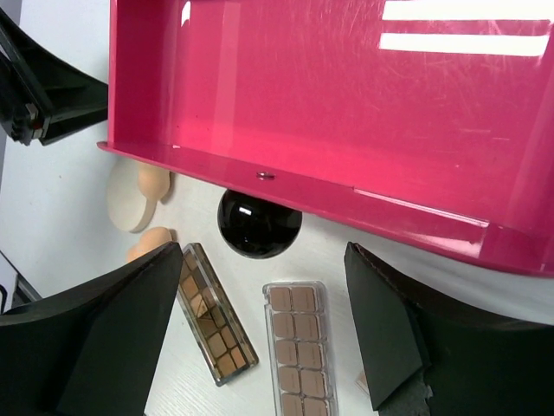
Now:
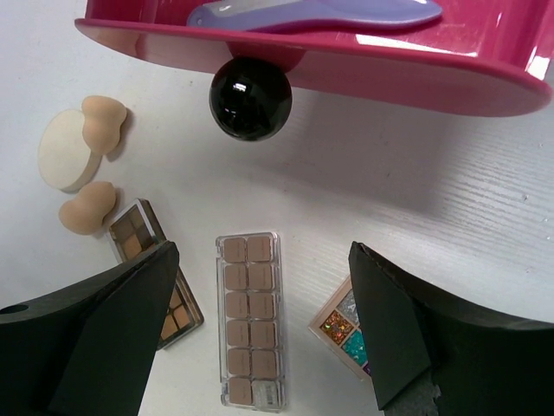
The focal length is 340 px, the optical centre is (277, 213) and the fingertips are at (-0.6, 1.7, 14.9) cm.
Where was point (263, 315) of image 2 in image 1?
[311, 363]
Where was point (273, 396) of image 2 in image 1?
out of view
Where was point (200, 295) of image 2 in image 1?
[254, 338]
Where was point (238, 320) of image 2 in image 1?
[288, 366]
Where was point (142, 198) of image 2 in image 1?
[194, 241]
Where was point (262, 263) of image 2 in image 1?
[307, 314]
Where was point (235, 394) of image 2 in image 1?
out of view
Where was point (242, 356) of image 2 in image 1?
[295, 402]
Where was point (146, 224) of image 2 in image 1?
[198, 266]
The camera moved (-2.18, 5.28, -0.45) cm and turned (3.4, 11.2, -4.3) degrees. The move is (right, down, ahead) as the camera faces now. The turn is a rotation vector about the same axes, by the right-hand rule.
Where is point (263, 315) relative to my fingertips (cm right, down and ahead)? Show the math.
Match in image 1: (311, 363)
Lens distortion: small
With the camera's turn undone = (311, 363) rotated by (-3.4, -11.2, 4.3) degrees = (232, 388)
Parallax in y = 388 - 315 = 73 px
Pixels from centre = 388 - 213 = 175 px
Depth = (focal length * move down - pixels from centre * move ahead) / parallax = (340 * 5.28 - 175 * (-0.45)) / 73 = (1795.2 - (-78.75)) / 73 = 1873.95 / 73 = 25.7 cm
Right of the camera = (x - centre x) * depth / focal length = (263 - 277) * 25.7 / 340 = -1.1 cm
Down from the camera = (y - centre y) * depth / focal length = (315 - 213) * 25.7 / 340 = 7.7 cm
Offset = (right, down, depth) - fingertips = (-1.1, 7.7, 25.7) - (-0.6, 1.7, 14.9) = (-0.5, 6.0, 10.8) cm
Is that point where the fingertips would close? no
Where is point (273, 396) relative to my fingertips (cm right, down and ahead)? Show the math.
Match in image 1: out of view, so can't triangulate
Depth: about 24.2 cm
Right of the camera: about -0.3 cm
Down from the camera: about 13.2 cm
Offset = (right, down, depth) - fingertips = (-0.3, 13.2, 24.2) - (-0.6, 1.7, 14.9) = (0.3, 11.5, 9.3) cm
Is that point where the fingertips would close? no
